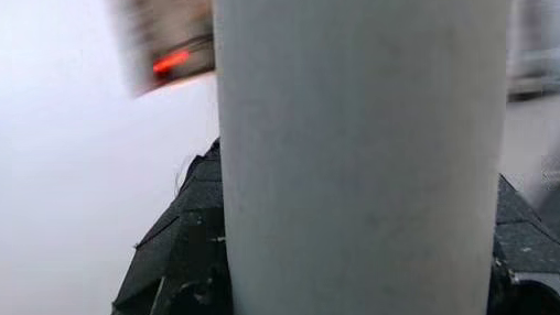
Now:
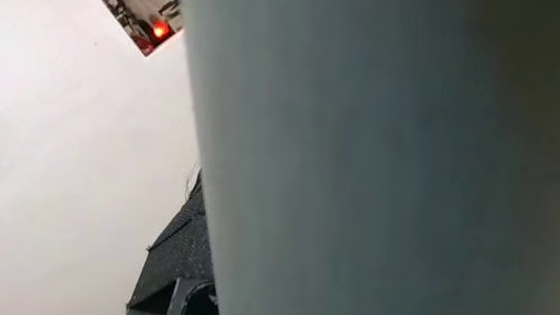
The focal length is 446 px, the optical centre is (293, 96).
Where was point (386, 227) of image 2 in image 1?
out of view
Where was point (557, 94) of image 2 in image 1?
out of view
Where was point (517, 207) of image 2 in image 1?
out of view
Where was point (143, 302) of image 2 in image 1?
on the gripper
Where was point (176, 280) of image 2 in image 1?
on the gripper
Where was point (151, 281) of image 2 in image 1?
on the gripper
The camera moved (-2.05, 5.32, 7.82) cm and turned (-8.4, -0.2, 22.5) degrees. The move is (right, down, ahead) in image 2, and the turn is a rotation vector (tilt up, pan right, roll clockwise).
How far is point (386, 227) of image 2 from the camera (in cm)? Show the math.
In image 1: out of view, so can't triangulate
Depth by eye: about 5.2 cm
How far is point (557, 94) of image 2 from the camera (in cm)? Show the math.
In image 1: out of view, so can't triangulate
Depth by eye: about 4.5 cm
